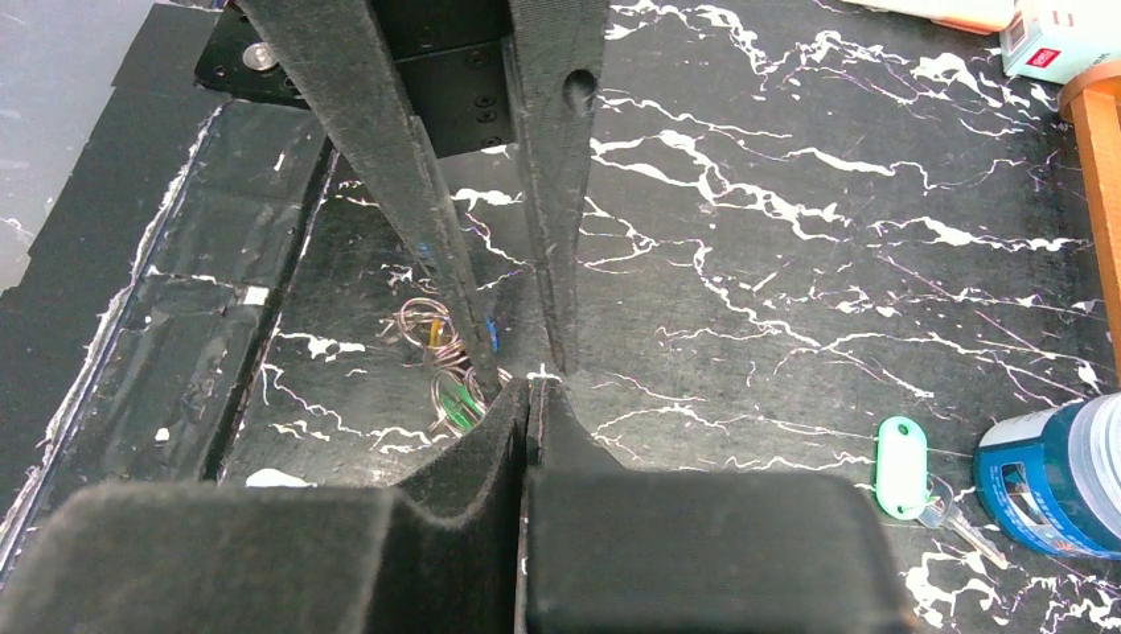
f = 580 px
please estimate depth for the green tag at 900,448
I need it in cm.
Approximately 27.2 cm.
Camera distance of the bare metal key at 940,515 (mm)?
Approximately 264 mm.
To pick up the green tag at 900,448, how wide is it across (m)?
Approximately 0.025 m.
